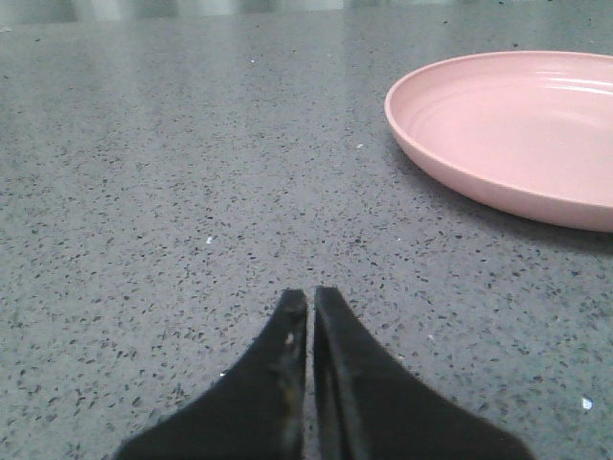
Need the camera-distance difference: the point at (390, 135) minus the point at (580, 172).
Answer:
Close to 0.054 metres.
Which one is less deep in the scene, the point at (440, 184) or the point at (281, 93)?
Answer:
Going with the point at (440, 184).
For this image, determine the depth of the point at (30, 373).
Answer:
Around 0.163 metres.
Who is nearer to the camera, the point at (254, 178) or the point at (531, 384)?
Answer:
It's the point at (531, 384).
